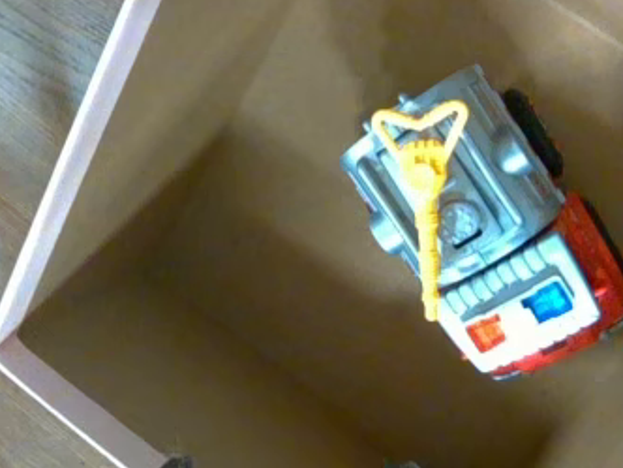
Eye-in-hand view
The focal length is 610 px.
Please tell me the depth of the point at (134, 354) as seen from the camera.
=> About 9.4in.
Let me know the depth of the point at (301, 269).
=> About 10.5in.
Give me the range from the camera to the point at (456, 14).
=> About 8.9in.
What's the depth of the point at (376, 168) in this frame?
=> About 7.0in.
Please report the distance between the lens and the point at (498, 239).
=> About 6.6in.
Find the distance between the point at (334, 414) and the camera.
=> About 10.8in.
